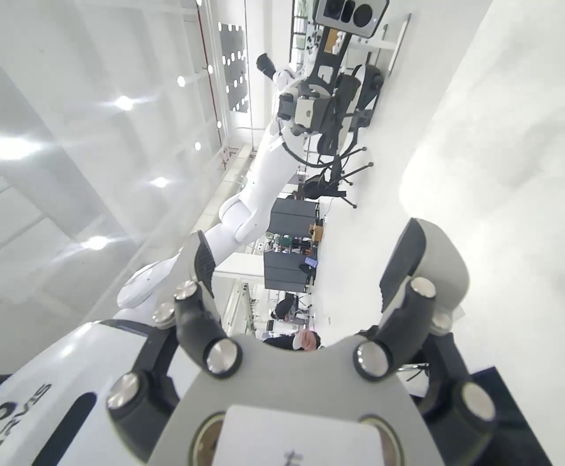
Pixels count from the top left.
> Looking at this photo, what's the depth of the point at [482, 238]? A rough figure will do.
0.2 metres, roughly.
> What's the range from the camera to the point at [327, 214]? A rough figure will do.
About 4.5 metres.
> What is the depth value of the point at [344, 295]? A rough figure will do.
It's roughly 2.7 metres from the lens.
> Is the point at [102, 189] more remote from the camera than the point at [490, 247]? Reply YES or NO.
YES
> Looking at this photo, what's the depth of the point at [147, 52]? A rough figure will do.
Maybe 4.2 metres.
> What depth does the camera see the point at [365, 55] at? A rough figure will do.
I'd estimate 2.7 metres.
